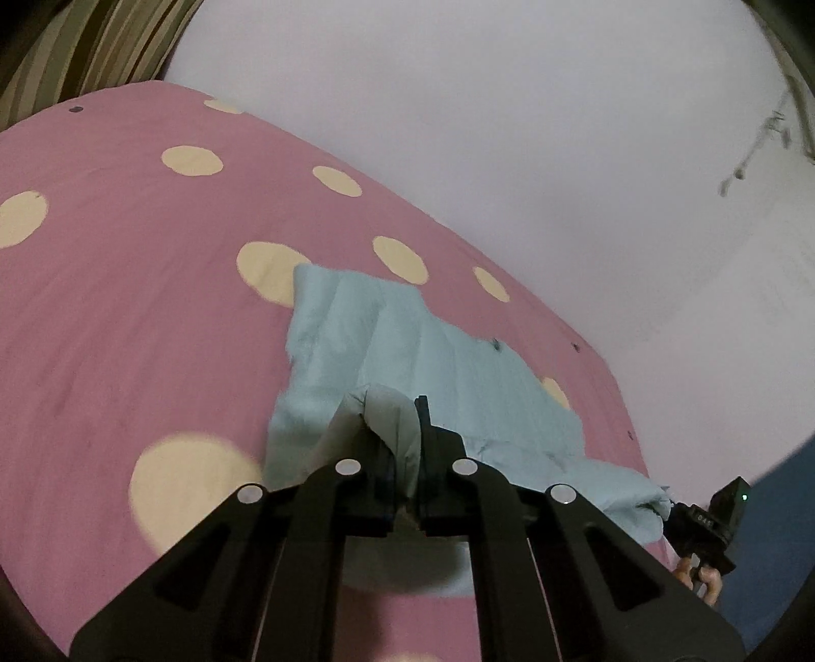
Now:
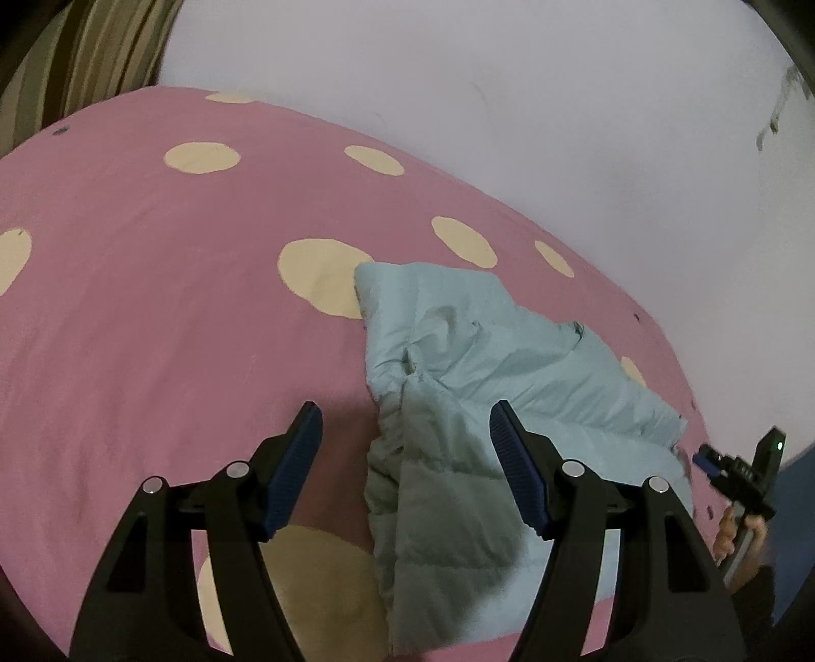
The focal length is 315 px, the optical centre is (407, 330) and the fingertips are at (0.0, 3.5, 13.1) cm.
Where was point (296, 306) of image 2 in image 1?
[243, 290]
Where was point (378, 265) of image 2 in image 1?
[313, 267]
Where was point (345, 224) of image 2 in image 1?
[297, 234]
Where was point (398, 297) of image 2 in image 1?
[322, 294]
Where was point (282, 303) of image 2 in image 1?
[233, 287]
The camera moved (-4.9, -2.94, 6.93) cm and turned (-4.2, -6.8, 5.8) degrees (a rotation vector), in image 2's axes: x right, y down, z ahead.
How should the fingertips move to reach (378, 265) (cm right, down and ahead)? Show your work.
In image 1: (313, 267)
Lens distortion: too large to triangulate
Depth: about 25.3 cm
Right of the camera = (x - centre x) * depth / focal length = (378 - 407) * 25.3 / 315 = -2.3 cm
Down from the camera = (y - centre y) * depth / focal length = (265 - 330) * 25.3 / 315 = -5.2 cm
Offset = (right, down, depth) - fingertips = (-2.3, -5.2, 25.3) - (0.0, 3.5, 13.1) = (-2.3, -8.7, 12.2) cm
Between the fingers? no
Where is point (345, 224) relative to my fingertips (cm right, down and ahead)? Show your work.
In image 1: (297, 234)
Lens distortion: too large to triangulate
Depth: about 33.9 cm
Right of the camera: about -7.1 cm
Down from the camera: about -12.0 cm
Offset = (right, down, depth) - fingertips = (-7.1, -12.0, 33.9) - (0.0, 3.5, 13.1) = (-7.1, -15.5, 20.8) cm
Between the fingers? no
